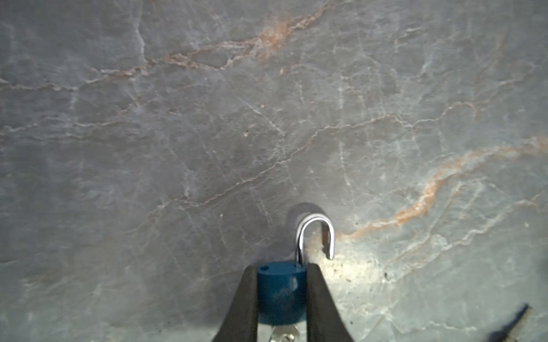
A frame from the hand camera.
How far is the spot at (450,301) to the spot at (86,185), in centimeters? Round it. about 20 cm
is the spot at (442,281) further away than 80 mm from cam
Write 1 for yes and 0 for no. 1
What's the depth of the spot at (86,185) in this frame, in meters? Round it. about 0.09 m
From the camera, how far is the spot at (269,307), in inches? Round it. about 3 in
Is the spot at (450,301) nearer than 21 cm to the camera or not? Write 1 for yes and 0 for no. 1
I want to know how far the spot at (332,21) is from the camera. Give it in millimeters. about 97 mm
